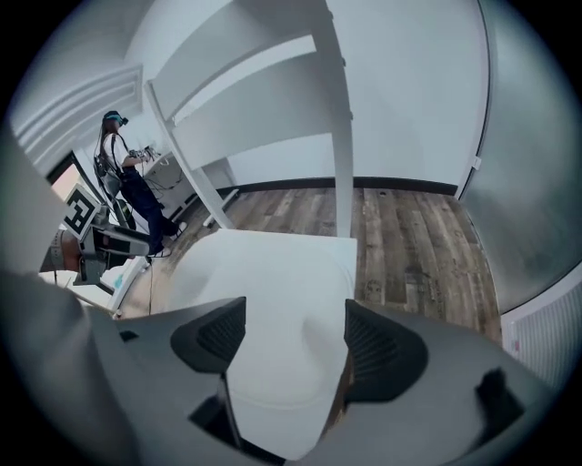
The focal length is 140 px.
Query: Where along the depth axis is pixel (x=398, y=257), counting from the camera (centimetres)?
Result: 61.8 centimetres
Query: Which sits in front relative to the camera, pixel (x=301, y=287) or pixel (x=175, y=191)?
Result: pixel (x=301, y=287)
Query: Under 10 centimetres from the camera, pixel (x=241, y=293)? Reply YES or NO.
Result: NO
